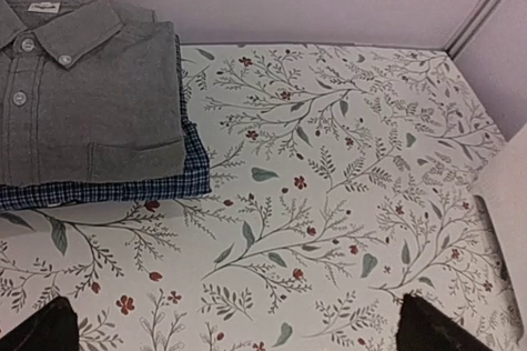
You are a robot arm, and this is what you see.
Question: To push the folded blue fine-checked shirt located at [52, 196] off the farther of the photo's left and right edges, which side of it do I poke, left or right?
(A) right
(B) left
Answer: B

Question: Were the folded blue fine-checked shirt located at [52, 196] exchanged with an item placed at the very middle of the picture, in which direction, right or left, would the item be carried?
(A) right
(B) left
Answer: B

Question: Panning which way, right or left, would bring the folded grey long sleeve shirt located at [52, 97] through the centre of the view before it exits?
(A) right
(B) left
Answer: B

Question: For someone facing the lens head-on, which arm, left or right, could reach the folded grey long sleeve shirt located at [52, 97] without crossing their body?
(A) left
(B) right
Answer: B

